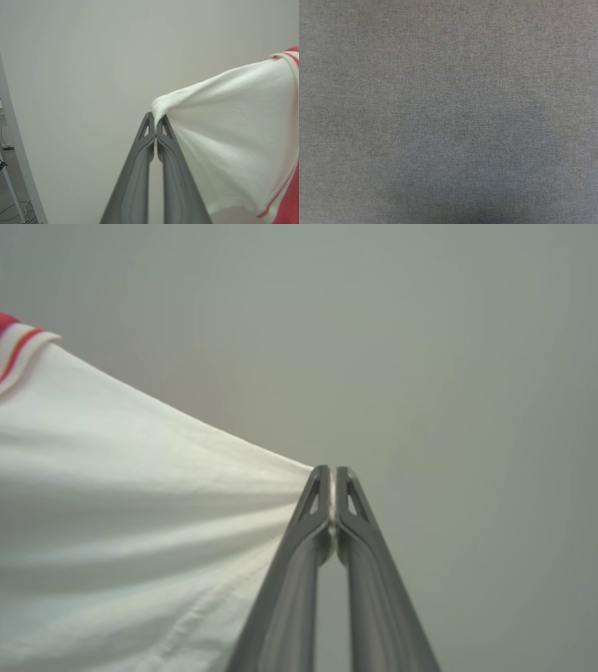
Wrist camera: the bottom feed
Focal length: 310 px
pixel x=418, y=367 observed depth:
0.33m
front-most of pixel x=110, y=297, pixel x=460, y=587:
pixel x=460, y=587
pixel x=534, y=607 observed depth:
0.29m
